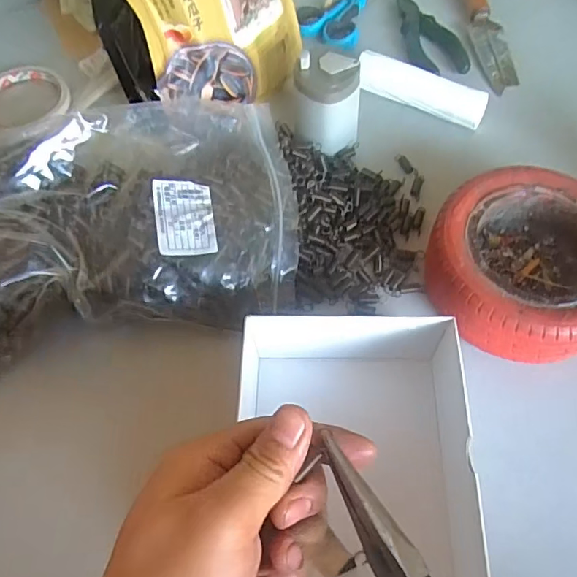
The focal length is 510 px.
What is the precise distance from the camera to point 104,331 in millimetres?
398

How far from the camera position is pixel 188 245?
369 mm

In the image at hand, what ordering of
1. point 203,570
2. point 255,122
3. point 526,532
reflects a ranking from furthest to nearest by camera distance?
point 255,122 → point 526,532 → point 203,570

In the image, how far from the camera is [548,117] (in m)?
0.499

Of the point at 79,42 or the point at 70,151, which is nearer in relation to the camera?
the point at 70,151

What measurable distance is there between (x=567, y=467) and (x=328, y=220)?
25.7cm

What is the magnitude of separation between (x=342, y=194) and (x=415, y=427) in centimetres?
20.3

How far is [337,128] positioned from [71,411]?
0.322 m

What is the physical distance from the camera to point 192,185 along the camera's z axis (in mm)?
385

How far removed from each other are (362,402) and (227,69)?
298 millimetres

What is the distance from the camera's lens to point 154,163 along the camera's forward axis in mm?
407

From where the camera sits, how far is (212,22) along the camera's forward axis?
0.417m

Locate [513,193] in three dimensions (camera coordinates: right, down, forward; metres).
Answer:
(0.173, -0.073, 0.386)

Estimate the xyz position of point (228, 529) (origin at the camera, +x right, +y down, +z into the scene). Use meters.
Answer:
(-0.022, 0.087, 0.183)

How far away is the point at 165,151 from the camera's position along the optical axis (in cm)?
40.8

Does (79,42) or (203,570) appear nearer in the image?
(203,570)

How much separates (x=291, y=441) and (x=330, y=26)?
0.487 metres

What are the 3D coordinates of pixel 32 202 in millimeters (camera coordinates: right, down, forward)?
(-178, -59, 379)

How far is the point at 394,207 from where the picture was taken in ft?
1.463

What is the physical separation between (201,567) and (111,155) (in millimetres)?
308

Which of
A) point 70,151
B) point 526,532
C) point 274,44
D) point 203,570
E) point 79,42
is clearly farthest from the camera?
point 79,42

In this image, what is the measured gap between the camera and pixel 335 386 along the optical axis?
37.3 centimetres

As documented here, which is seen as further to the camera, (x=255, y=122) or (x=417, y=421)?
(x=255, y=122)
